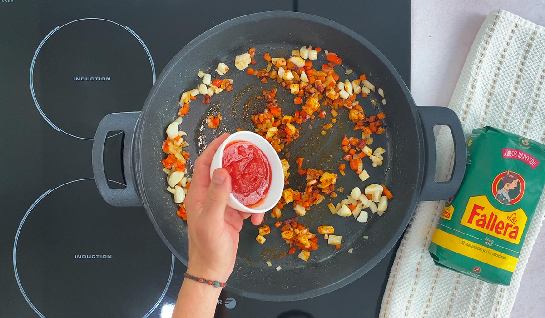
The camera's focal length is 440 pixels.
Find the true width of the induction burner ring at (42, 45). Use cm. Tell me briefly.
=> I'd put it at 15.5 cm.
What gripper opening do I need for the white ceramic bowl, in cm? Tell me briefly.
=> Just about 9.7 cm.
Quick question, how long is the pan handle at (128, 150), in cm? Tell me briefly.
=> It measures roughly 10.9 cm.
Which is at less depth: the beaded bracelet or the black frying pan? Tell me briefly.
=> Looks like the beaded bracelet.
Quick one: is the black frying pan under 90 cm wide? (yes/no)
=> yes
